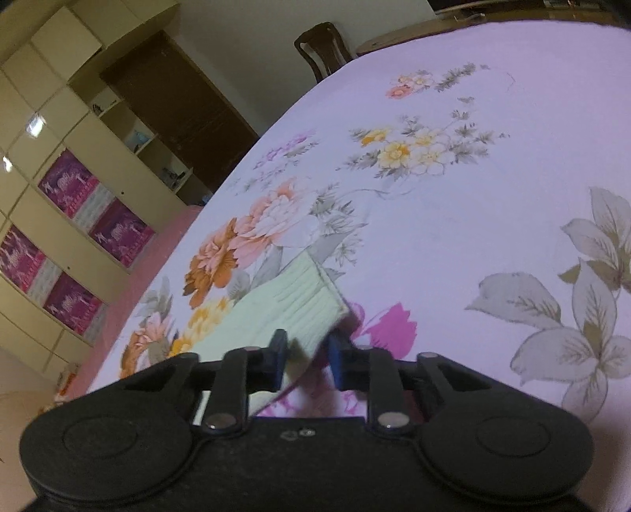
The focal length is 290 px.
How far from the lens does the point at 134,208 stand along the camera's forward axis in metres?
2.030

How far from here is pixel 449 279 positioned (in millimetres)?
145

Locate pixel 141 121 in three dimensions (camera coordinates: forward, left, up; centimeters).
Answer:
(220.8, 159.4, 140.7)

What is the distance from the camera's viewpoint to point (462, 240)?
0.153 m

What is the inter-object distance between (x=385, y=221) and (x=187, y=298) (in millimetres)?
224

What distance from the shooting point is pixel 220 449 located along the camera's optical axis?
5.0cm

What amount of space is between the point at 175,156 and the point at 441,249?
2.938 m

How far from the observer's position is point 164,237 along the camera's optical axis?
1.665m

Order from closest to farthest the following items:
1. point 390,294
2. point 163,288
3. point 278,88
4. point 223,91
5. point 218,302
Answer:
point 390,294
point 218,302
point 163,288
point 278,88
point 223,91

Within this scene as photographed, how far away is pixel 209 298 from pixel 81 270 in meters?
2.304

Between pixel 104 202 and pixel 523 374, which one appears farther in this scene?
pixel 104 202

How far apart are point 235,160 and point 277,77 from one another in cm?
103.4

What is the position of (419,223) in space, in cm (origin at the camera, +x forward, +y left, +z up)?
(18.0, -7.1, 3.0)

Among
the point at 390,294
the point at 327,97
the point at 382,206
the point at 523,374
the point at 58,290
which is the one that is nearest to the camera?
the point at 523,374

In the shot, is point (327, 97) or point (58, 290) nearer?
point (327, 97)

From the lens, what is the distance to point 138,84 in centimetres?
207.1

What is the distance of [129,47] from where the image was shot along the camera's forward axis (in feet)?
5.924

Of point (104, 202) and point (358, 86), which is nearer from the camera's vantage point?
point (358, 86)

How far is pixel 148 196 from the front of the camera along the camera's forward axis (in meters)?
2.087

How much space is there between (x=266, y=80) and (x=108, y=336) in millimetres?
2414

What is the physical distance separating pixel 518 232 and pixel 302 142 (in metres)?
0.312

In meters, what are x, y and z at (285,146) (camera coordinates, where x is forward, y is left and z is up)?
(0.400, 0.036, 0.178)

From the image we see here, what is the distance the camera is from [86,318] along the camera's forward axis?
1.893 metres
